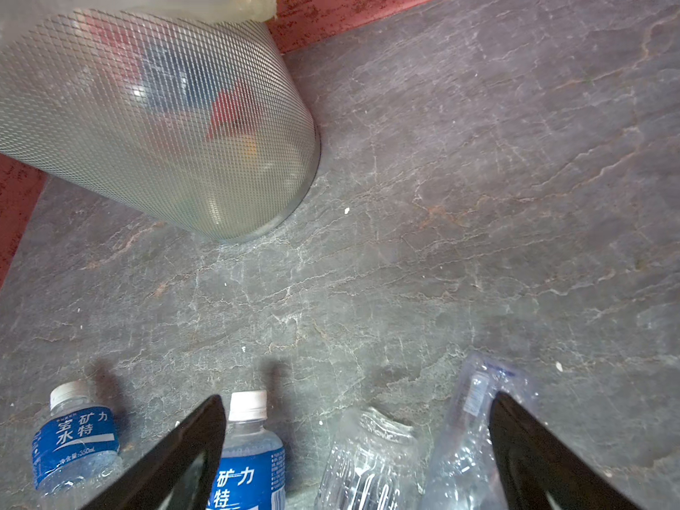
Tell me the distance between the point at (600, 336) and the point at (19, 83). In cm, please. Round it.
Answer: They're about 40 centimetres apart.
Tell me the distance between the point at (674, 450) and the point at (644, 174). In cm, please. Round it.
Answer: They're about 19 centimetres apart.
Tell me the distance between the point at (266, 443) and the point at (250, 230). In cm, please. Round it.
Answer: They're about 21 centimetres apart.
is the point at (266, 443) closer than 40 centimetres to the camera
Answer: yes
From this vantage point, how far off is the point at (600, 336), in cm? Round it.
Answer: It's about 21 centimetres away.
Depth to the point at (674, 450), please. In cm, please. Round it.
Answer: Close to 18 centimetres.
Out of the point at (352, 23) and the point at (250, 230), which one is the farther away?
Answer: It's the point at (352, 23).
